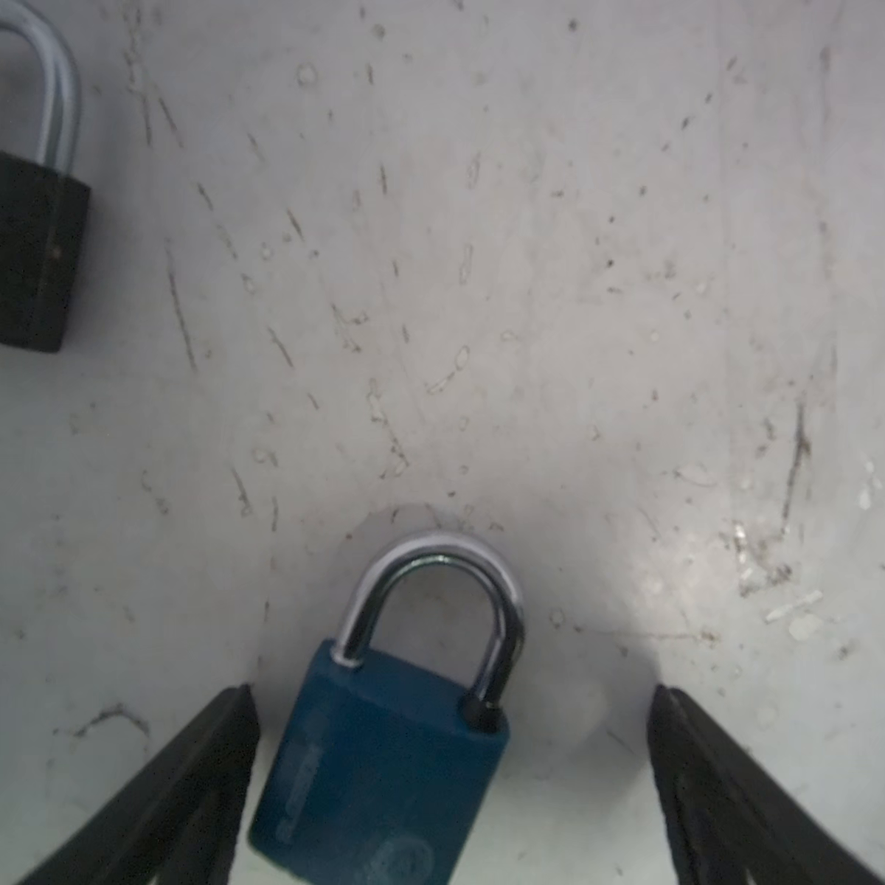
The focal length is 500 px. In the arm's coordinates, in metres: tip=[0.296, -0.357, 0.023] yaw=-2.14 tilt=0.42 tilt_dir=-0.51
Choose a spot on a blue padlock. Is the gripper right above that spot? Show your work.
Blue padlock: at (383, 773)
Going straight down, the gripper lands at: (454, 723)
Error right in the picture ≈ -0.012 m
Error up in the picture ≈ -0.002 m
Picture right, in the arm's axes = (cos(yaw), sin(yaw)) = (cos(-2.14), sin(-2.14)) = (-0.539, -0.842)
Picture up, in the arm's axes = (-sin(yaw), cos(yaw)) = (0.842, -0.539)
Move = error right × picture right + error up × picture up = -0.012 × (-0.539, -0.842) + (-0.002) × (0.842, -0.539) = (0.005, 0.011) m
Target = tip + move = (0.296, -0.357) + (0.005, 0.011) = (0.301, -0.346) m
Distance to move = √(0.005² + 0.011²) = 0.012 m
Lined up (within 0.02 m)? 0.012 < 0.02, so yes
